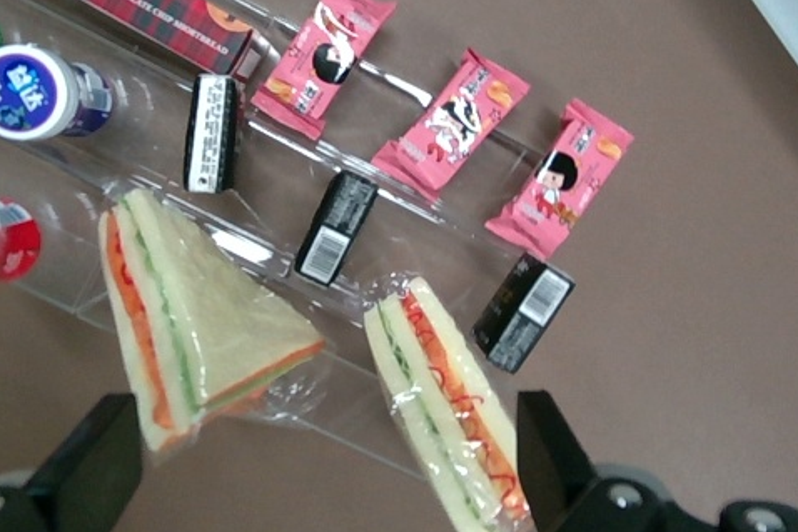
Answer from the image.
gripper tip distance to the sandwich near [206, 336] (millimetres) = 174
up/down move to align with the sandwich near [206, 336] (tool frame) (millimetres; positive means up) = -43
